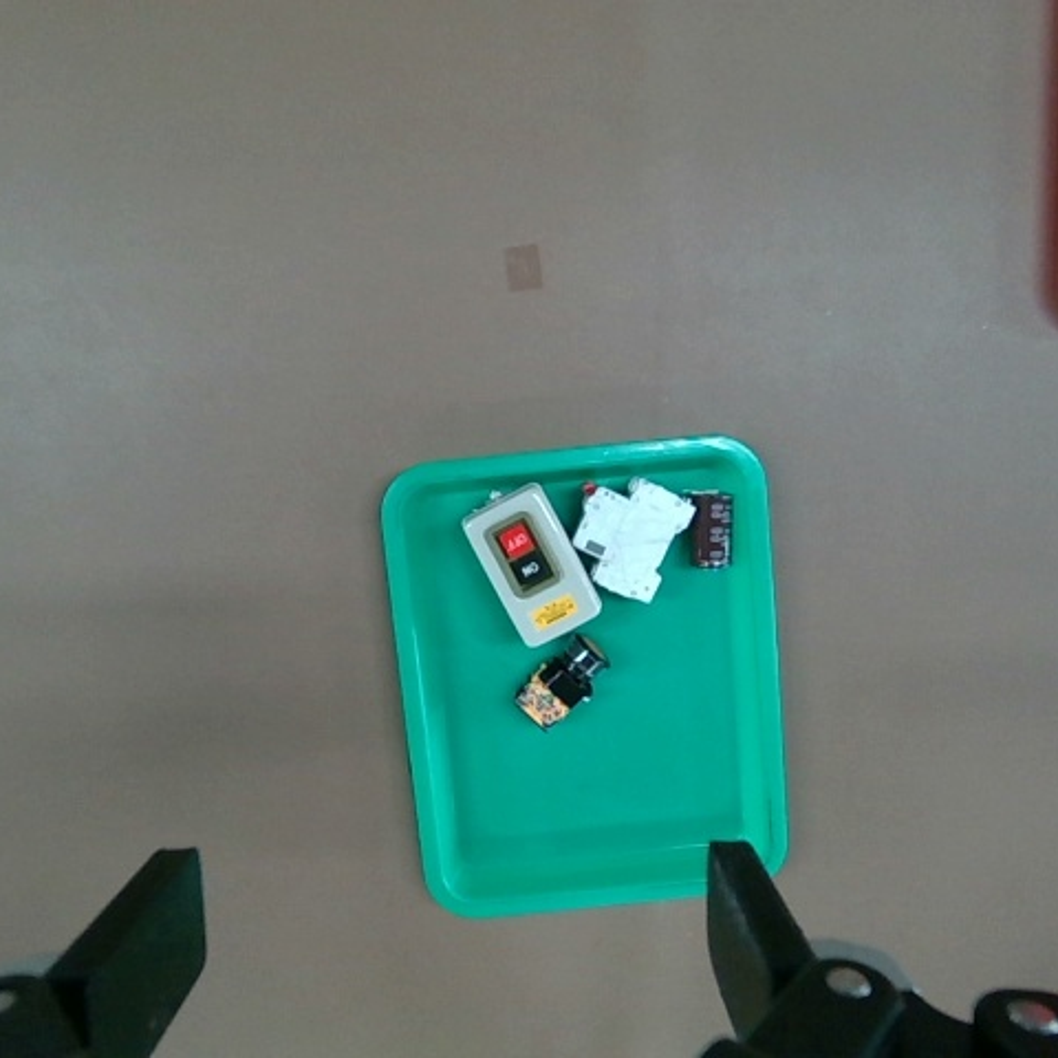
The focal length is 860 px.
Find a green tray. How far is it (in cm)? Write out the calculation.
Location: (598, 810)
Endpoints: (568, 451), (614, 902)
Size in pixels = √((614 - 568)² + (902 - 451)²) = 453 px
Actual size ≈ 33.0 cm
Distance = focal length × actual size / size in pixels = 860 × 33.0 / 453 = 62.6 cm
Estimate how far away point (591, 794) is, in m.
0.634
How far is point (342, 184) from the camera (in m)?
0.574
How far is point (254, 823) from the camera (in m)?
0.636
